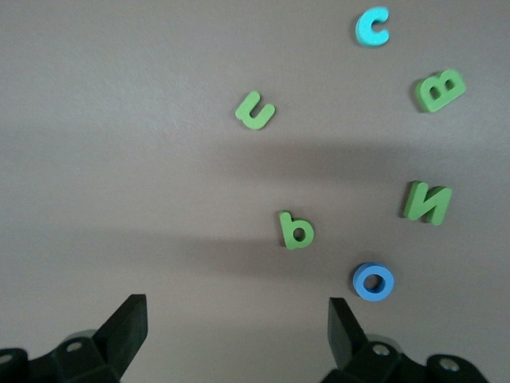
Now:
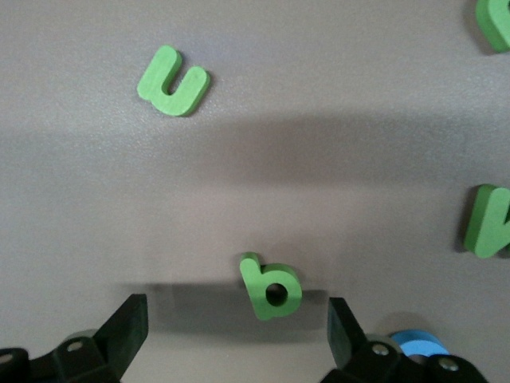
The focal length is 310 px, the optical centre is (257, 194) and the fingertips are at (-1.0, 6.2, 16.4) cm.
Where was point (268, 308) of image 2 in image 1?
[293, 242]
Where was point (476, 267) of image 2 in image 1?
[408, 226]
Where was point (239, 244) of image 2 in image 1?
[279, 205]
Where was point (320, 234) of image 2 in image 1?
[326, 203]
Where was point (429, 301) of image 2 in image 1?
[383, 244]
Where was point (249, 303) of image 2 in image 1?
[281, 239]
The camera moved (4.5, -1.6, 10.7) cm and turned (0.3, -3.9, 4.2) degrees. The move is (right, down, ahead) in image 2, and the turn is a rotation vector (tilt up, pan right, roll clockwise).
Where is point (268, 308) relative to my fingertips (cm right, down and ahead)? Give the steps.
Same point in image 1: (293, 242)
Lens distortion: small
Without the rotation = (293, 242) rotated by (-0.3, 3.9, -4.2) degrees = (318, 241)
Shift in y = 241 − 308 = -67 px
Pixels from centre = 241 − 194 = 47 px
Depth = (focal length × move down − pixels from centre × move ahead) ÷ shift = (310 × (-1.6) − 47 × 10.7) ÷ (-67) = (-496 − 502.9) ÷ (-67) = -998.9 ÷ (-67) = 14.9 cm
Right of the camera = (x − centre x) × depth ÷ focal length = (268 − 257) × 14.9 ÷ 310 = 0.5 cm
Down from the camera = (y − centre y) × depth ÷ focal length = (308 − 194) × 14.9 ÷ 310 = 5.5 cm
Offset = (right, down, depth) − fingertips = (0.5, 5.5, 14.9) − (-1.0, 6.2, 16.4) = (1.5, -0.7, -1.5) cm
Would the fingertips close on that exact spot? yes
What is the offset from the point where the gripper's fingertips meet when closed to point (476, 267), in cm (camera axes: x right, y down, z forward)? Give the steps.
Same point in image 1: (408, 226)
Lens distortion: small
Without the rotation = (408, 226) rotated by (-0.3, 3.9, -4.2) degrees = (437, 216)
Shift in y = 216 − 267 = -51 px
Pixels from centre = 216 − 194 = 22 px
Depth = (focal length × move down − pixels from centre × move ahead) ÷ shift = (310 × (-1.6) − 22 × 10.7) ÷ (-51) = (-496 − 235.4) ÷ (-51) = -731.4 ÷ (-51) = 14.3 cm
Right of the camera = (x − centre x) × depth ÷ focal length = (476 − 257) × 14.3 ÷ 310 = 10.1 cm
Down from the camera = (y − centre y) × depth ÷ focal length = (267 − 194) × 14.3 ÷ 310 = 3.4 cm
Offset = (right, down, depth) − fingertips = (10.1, 3.4, 14.3) − (-1.0, 6.2, 16.4) = (11.1, -2.8, -2.1) cm
Would the fingertips close on that exact spot? no
